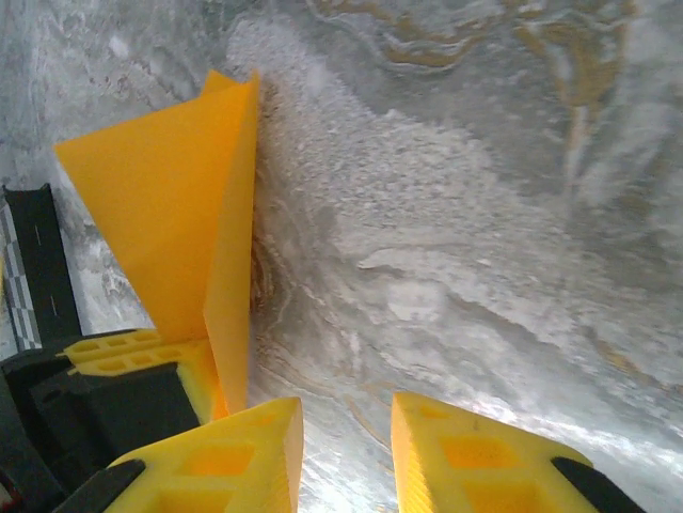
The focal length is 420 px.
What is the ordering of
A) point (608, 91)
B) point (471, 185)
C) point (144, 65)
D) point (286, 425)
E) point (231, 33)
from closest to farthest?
1. point (286, 425)
2. point (608, 91)
3. point (471, 185)
4. point (231, 33)
5. point (144, 65)

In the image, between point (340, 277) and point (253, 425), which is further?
point (340, 277)

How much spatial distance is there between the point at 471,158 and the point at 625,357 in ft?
0.220

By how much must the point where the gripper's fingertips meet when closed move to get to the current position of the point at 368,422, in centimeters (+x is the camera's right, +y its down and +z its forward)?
(1.0, 3.4, 8.2)

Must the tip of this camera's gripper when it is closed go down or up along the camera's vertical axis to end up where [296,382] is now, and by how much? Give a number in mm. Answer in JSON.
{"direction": "down", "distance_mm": 26}

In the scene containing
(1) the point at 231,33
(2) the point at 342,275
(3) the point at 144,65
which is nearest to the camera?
(2) the point at 342,275

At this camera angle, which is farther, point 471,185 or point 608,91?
point 471,185

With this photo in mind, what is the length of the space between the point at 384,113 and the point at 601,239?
0.078 metres

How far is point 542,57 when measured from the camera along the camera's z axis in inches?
4.17

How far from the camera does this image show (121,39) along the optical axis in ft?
0.912

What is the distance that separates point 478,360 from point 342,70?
0.112 metres

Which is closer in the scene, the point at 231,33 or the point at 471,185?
the point at 471,185

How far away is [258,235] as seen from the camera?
20.7 cm

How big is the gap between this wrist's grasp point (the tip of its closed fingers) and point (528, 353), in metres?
0.061

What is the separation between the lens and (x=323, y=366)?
18.9cm

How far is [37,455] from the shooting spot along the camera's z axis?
0.413 ft

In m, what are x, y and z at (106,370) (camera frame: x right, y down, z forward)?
(-0.097, 0.046, 0.169)

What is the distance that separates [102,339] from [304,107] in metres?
0.141

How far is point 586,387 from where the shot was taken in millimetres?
113

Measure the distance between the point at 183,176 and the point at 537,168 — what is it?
0.481ft

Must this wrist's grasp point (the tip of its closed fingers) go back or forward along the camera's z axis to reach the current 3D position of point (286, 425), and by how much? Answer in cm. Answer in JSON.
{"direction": "back", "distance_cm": 1.7}

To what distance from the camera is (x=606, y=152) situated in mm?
100

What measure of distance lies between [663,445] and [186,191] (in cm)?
18.9

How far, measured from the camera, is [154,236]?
0.191 metres

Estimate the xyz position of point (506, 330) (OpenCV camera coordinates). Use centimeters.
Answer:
(4.9, 2.2, 12.6)

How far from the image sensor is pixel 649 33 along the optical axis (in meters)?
0.091

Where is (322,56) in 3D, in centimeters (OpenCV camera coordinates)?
(-0.8, -7.6, 15.7)
